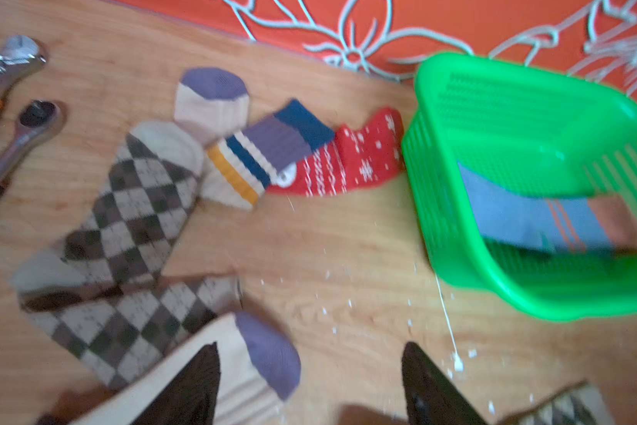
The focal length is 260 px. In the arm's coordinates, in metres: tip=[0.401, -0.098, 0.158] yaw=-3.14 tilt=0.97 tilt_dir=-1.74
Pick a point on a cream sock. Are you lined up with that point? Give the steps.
Cream sock: pixel (252, 362)
Where the gripper would land, going straight down: (269, 355)
Error right in the image ~ -0.011 m
Error up in the image ~ -0.005 m
Image right, in the arm's axes = (cos(yaw), sin(yaw)) = (cos(-3.14), sin(-3.14)) = (-1.000, -0.002)
Image up, in the arm's axes = (-sin(yaw), cos(yaw)) = (0.002, -1.000)
Move = error right * image right + error up * image up = -0.011 * (-1.000, -0.002) + (-0.005) * (0.002, -1.000) = (0.011, 0.005) m
Target = tip + move = (0.401, -0.098) + (0.011, 0.005) = (0.412, -0.093) m
Distance to move = sqrt(0.011**2 + 0.005**2) = 0.012 m
Lined up (within 0.02 m)? 0.012 < 0.02, so yes
